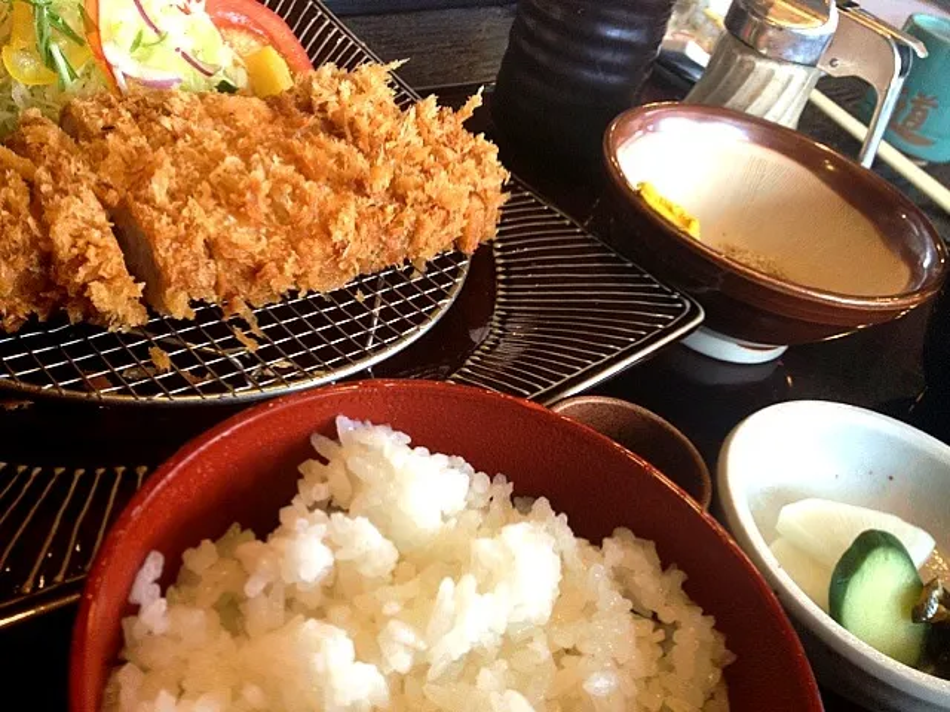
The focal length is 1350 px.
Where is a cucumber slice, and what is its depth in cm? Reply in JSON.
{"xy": [879, 595], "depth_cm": 35.6}
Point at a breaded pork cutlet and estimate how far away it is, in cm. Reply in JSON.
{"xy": [284, 184], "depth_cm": 41.0}
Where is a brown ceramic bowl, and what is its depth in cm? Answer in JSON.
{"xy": [768, 226], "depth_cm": 51.0}
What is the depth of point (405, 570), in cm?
30.3
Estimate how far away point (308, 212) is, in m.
0.408
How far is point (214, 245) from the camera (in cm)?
39.4
